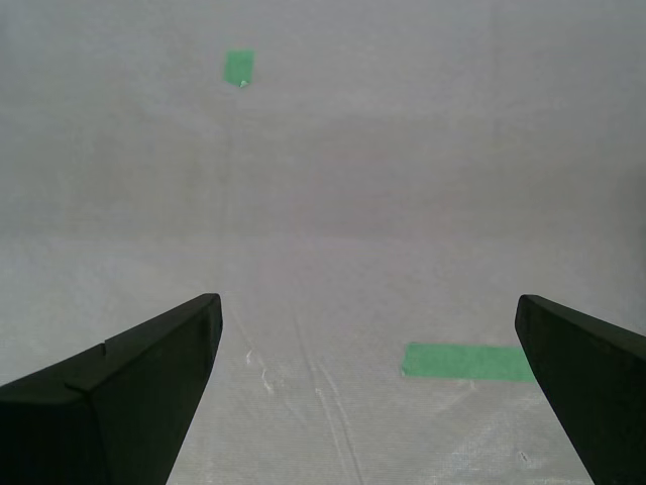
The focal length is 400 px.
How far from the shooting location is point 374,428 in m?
0.211

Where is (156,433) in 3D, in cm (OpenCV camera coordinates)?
(-3.4, 3.6, 7.6)

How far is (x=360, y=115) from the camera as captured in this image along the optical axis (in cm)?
24.4

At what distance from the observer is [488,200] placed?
0.235 meters

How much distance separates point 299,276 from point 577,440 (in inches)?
6.36

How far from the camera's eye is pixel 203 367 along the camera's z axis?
94mm

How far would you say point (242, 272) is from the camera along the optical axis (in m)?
0.227

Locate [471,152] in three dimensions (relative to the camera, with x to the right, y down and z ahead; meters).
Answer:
(0.086, -0.057, 0.240)

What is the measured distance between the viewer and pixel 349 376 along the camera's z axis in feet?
0.710

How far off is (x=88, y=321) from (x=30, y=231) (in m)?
0.066

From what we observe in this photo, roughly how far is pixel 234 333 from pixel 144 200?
0.096m

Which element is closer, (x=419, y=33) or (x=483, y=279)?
(x=483, y=279)

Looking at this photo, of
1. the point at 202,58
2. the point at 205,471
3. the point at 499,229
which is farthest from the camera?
the point at 202,58

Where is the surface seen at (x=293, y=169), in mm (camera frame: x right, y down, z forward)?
(-23, -46, 238)

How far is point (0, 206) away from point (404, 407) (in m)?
0.263

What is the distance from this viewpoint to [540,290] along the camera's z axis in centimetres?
22.5

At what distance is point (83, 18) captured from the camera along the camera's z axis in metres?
0.259

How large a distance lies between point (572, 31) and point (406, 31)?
10.9cm

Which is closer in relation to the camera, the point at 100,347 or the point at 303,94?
the point at 100,347

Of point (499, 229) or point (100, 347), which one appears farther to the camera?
point (499, 229)

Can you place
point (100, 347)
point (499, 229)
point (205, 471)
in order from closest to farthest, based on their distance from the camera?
point (100, 347) < point (205, 471) < point (499, 229)

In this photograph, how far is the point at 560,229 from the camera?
0.761ft

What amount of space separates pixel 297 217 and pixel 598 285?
7.02 inches
